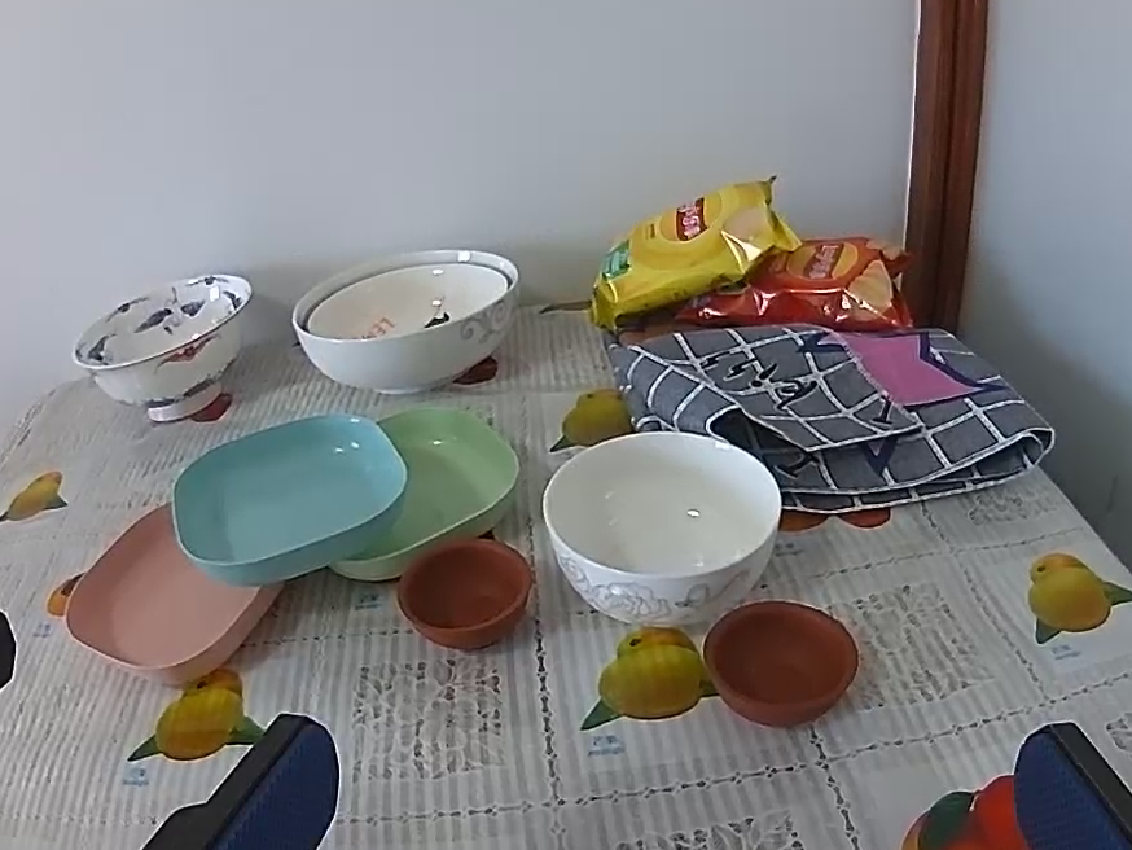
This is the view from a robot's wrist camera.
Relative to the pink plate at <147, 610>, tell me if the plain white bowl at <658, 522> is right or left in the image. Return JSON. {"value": "right"}
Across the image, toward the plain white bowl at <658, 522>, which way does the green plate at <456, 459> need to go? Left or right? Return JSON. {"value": "right"}
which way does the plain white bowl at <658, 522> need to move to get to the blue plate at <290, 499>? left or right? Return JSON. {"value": "left"}
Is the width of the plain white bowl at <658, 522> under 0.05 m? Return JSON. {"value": false}
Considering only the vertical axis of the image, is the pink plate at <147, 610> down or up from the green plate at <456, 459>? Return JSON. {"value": "down"}
